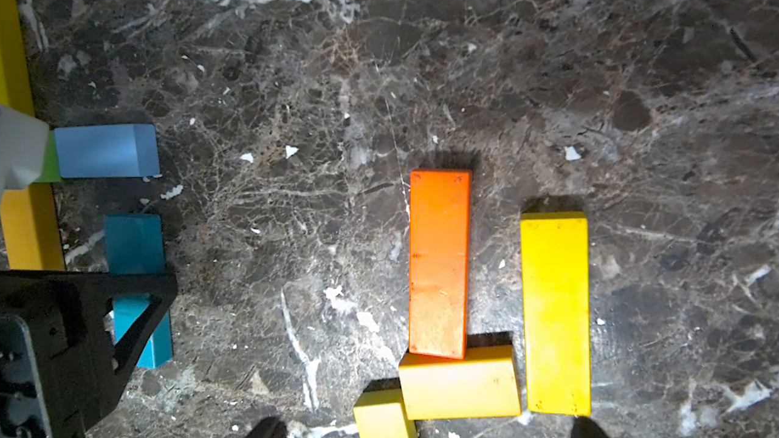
[INFO] width across the orange bar at 439,261: 3.0 centimetres
[INFO] the orange bar at 439,261 end-to-end length: 8.9 centimetres
[INFO] depth to the short yellow crosspiece at 457,383: 20.9 centimetres
[INFO] measured distance the orange bar at 439,261 to the short yellow crosspiece at 457,383: 6.0 centimetres
